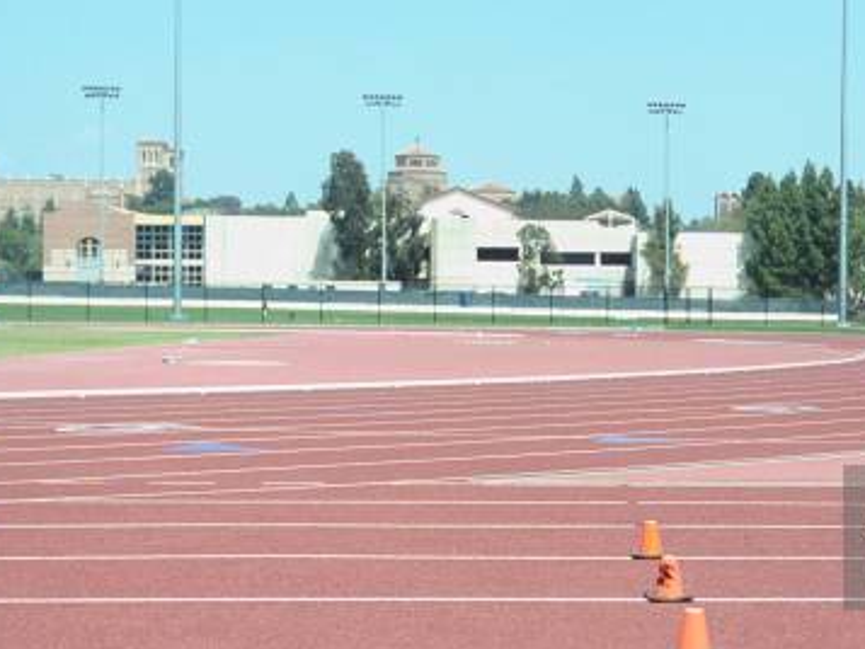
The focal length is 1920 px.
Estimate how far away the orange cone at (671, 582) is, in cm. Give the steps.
Edges: (668, 555), (668, 603)
Real size ≈ 22.7 cm
Size in pixels = 603 − 555 = 48 px
Distance from the camera = focal length × real size ÷ size in pixels = 1920 × 22.7 ÷ 48 = 908.0 cm
